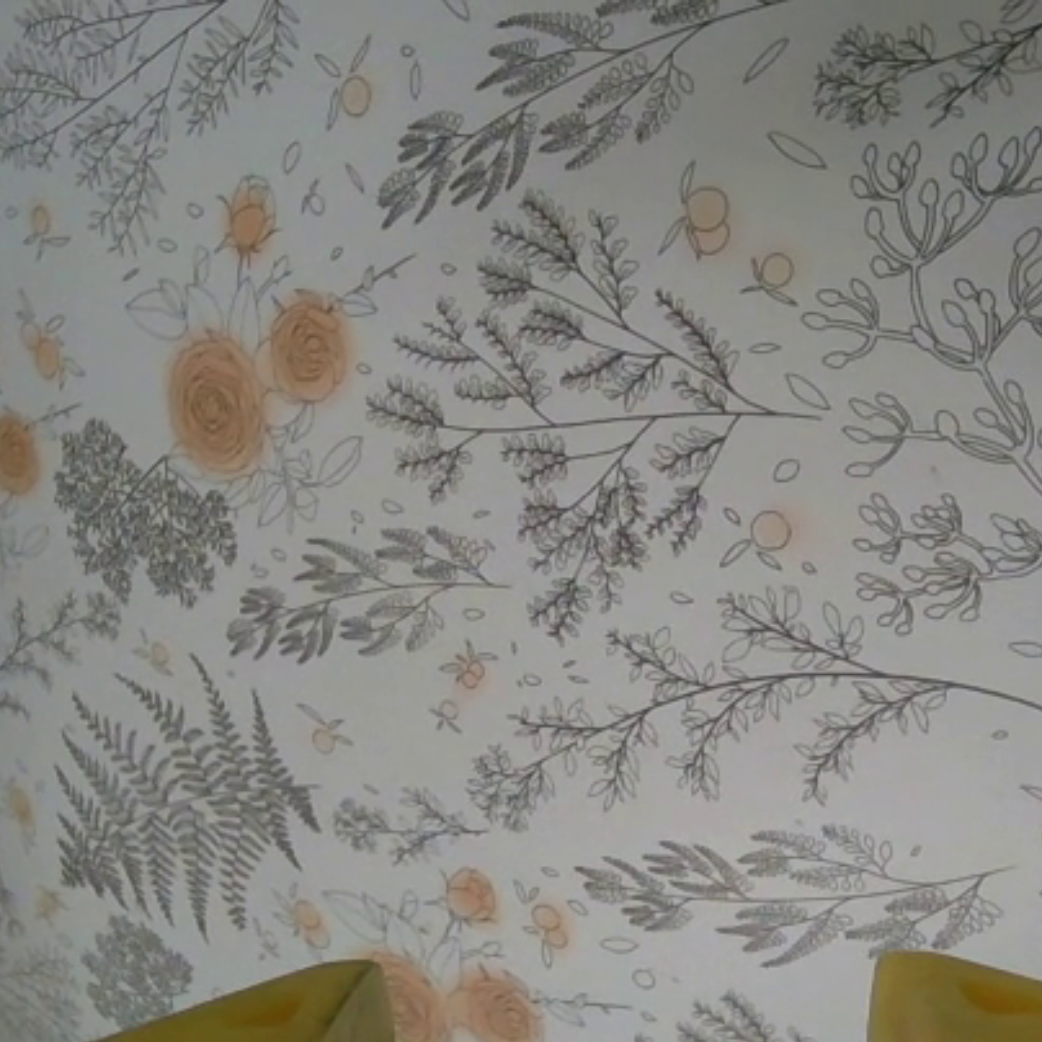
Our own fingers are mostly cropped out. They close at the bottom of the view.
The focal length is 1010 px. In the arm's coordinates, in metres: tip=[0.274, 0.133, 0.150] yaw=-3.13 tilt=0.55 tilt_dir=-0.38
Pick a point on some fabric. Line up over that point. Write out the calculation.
Fabric: pixel (620, 517)
Where the gripper would land: (946, 647)
Error right in the image: about -0.077 m
Error up in the image: about 0.024 m
Image right, in the arm's axes = (cos(yaw), sin(yaw)) = (cos(-3.13), sin(-3.13)) = (-1.000, -0.012)
Image up, in the arm's axes = (-sin(yaw), cos(yaw)) = (0.012, -1.000)
Move = error right * image right + error up * image up = -0.077 * (-1.000, -0.012) + 0.024 * (0.012, -1.000) = (0.077, -0.023) m
New position = tip + move = (0.274, 0.133) + (0.077, -0.023) = (0.351, 0.110) m
Distance to move = sqrt(0.077^2 + (-0.023)^2) = 0.080 m
Lined up before the move (within 0.02 m)? 0.080 >= 0.02, so no
